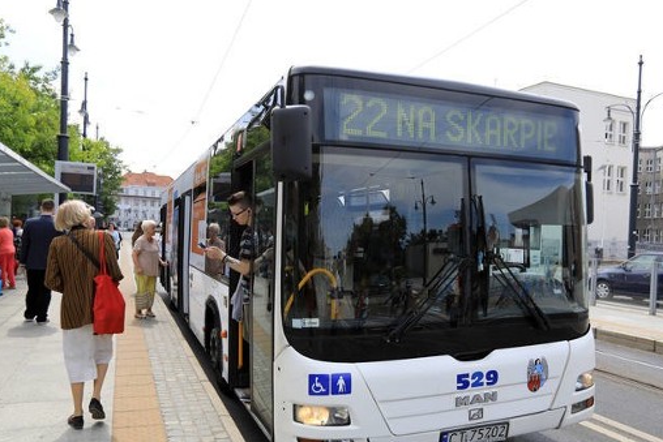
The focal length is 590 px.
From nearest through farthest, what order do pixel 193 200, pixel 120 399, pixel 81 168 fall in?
pixel 120 399
pixel 193 200
pixel 81 168

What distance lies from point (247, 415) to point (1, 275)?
957 cm

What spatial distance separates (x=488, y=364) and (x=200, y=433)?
2304 mm

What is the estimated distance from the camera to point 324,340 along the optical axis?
11.2 feet

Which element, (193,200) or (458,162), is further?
(193,200)

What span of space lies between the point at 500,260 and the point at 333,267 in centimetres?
115

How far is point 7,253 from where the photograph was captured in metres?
12.7

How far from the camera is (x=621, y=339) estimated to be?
10376 mm

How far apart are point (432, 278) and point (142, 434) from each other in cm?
253

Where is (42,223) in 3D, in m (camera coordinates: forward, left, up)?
(8.84, 4.38, -0.04)

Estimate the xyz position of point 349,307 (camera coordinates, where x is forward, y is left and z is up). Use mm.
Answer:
(3522, -106, -521)

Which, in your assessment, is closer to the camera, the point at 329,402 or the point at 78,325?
the point at 329,402

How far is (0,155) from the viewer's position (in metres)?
9.25

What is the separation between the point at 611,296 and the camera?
623 inches

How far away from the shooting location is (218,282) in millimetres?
5983

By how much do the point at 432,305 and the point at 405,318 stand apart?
0.22 meters

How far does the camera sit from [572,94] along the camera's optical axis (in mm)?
51903

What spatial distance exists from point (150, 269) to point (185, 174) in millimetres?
1832

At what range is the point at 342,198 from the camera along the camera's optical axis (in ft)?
11.7

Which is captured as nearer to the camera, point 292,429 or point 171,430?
point 292,429

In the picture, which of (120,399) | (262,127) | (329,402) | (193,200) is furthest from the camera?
(193,200)

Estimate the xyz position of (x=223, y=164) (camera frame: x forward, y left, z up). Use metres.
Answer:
(5.98, 1.10, 0.57)

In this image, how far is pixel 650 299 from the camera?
13565 millimetres
